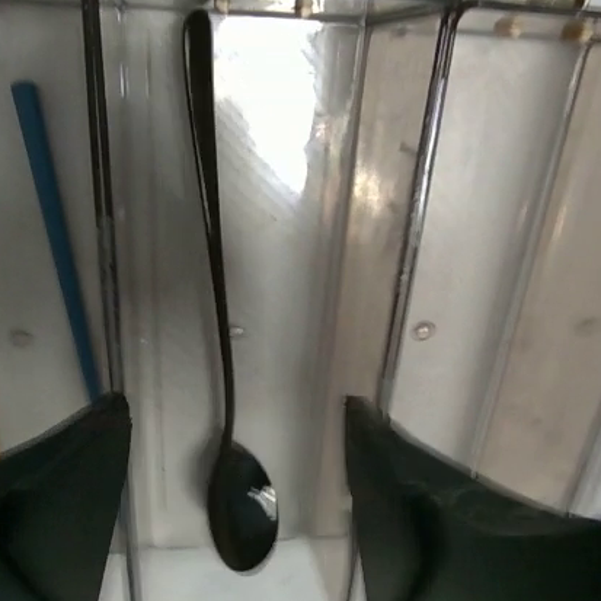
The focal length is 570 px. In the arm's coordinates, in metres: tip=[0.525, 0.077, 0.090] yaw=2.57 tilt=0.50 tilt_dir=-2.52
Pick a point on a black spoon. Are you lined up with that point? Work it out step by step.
Black spoon: at (220, 338)
Spot straight below the gripper: (204, 309)
Offset right in the image ≈ 0.005 m
Offset up in the image ≈ -0.012 m
Image right, in the arm's axes = (cos(yaw), sin(yaw)) = (cos(2.57), sin(2.57)) = (-0.841, 0.541)
Image up, in the arm's axes = (-sin(yaw), cos(yaw)) = (-0.541, -0.841)
Move = offset right · image right + offset up · image up = 0.005 · (-0.841, 0.541) + (-0.012) · (-0.541, -0.841) = (0.002, 0.013) m
Goal = tip + move = (0.525, 0.077) + (0.002, 0.013) = (0.527, 0.090) m
Length of the move = √(0.002² + 0.013²) = 0.013 m
Lined up (within 0.02 m)? 0.013 < 0.02, so yes
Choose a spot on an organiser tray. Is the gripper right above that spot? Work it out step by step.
Organiser tray: at (430, 207)
Spot straight below the gripper: (204, 309)
Offset right in the image ≈ 0.084 m
Offset up in the image ≈ 0.036 m
Image right, in the arm's axes = (cos(yaw), sin(yaw)) = (cos(2.57), sin(2.57)) = (-0.841, 0.541)
Image up, in the arm's axes = (-sin(yaw), cos(yaw)) = (-0.541, -0.841)
Move = offset right · image right + offset up · image up = 0.084 · (-0.841, 0.541) + 0.036 · (-0.541, -0.841) = (-0.090, 0.015) m
Goal = tip + move = (0.525, 0.077) + (-0.090, 0.015) = (0.435, 0.092) m
Length of the move = √((-0.090)² + 0.015²) = 0.091 m
Lined up (within 0.02 m)? 0.091 ≥ 0.02, so no
